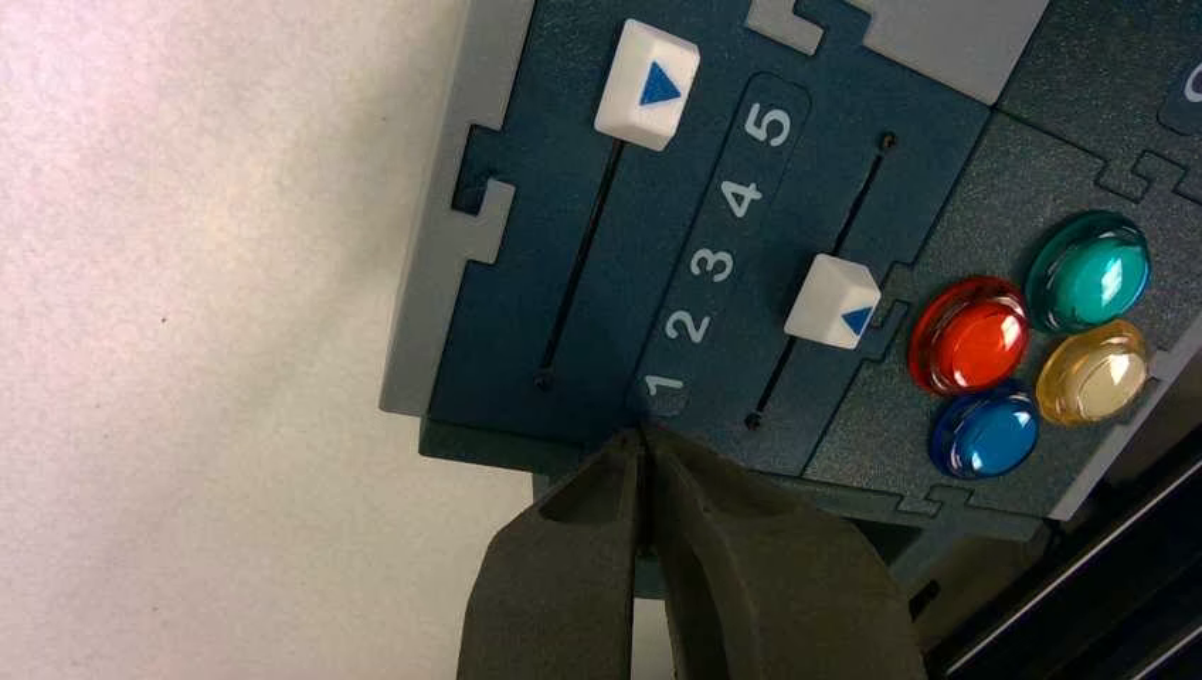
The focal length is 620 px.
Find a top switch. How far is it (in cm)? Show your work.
Position in the image: (656, 60)
Endpoints: (609, 73), (686, 99)
Size in the image = sqrt((686 - 609)**2 + (99 - 73)**2) = 81 px
Actual size ~ 1.4 cm
Distance from the camera = focal length * actual size / size in the image = 620 * 1.4 / 81 = 10.7 cm
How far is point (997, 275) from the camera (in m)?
0.152
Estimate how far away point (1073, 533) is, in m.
0.335
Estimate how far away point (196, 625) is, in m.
0.251
